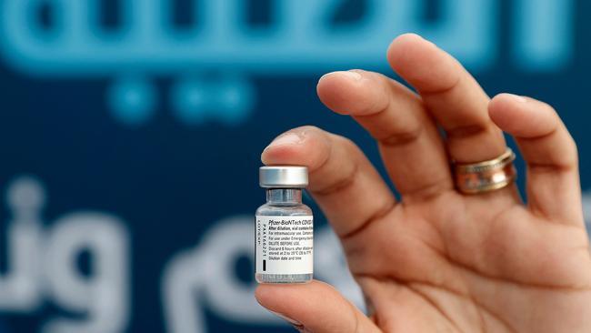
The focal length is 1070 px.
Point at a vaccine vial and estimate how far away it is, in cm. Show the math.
Position in the image: (284, 227)
Edges: (283, 166), (284, 282)
Size in pixels = sqrt((284 - 283)^2 + (282 - 166)^2) = 116 px
True size ≈ 3.4 cm
Depth = focal length * true size / size in pixels = 1070 * 3.4 / 116 = 31.4 cm
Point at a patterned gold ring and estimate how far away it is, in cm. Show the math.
Position in the image: (485, 174)
Edges: (455, 182), (514, 166)
Size in pixels = sqrt((514 - 455)^2 + (182 - 166)^2) = 61 px
True size ≈ 2.0 cm
Depth = focal length * true size / size in pixels = 1070 * 2.0 / 61 = 35.1 cm
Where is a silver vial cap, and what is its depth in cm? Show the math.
Position in the image: (283, 176)
Edges: (258, 176), (307, 176)
Size in pixels = 307 - 258 = 49 px
True size ≈ 1.4 cm
Depth = focal length * true size / size in pixels = 1070 * 1.4 / 49 = 30.6 cm
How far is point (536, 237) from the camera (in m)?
0.340
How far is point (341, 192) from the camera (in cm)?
35.8
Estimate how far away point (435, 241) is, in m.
0.360
